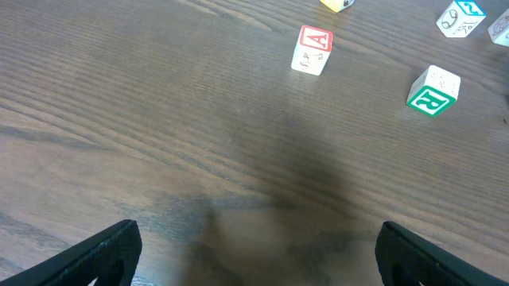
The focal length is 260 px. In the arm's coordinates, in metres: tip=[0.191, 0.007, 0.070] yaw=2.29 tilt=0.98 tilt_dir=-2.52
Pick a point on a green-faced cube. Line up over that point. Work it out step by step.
Green-faced cube: at (435, 87)
Where the gripper would land: (236, 258)
Offset right in the image ≈ 0.167 m
Offset up in the image ≈ 0.139 m
Image right, in the arm's axes = (cos(yaw), sin(yaw)) = (cos(2.29), sin(2.29)) = (-0.659, 0.752)
Image up, in the arm's axes = (-sin(yaw), cos(yaw)) = (-0.752, -0.659)
Move = offset right × image right + offset up × image up = 0.167 × (-0.659, 0.752) + 0.139 × (-0.752, -0.659) = (-0.215, 0.034) m
New position = tip + move = (0.191, 0.007) + (-0.215, 0.034) = (-0.024, 0.041) m
Length of the move = √((-0.215)² + 0.034²) = 0.218 m
Lined up before moving (within 0.02 m)? 0.218 ≥ 0.02, so no
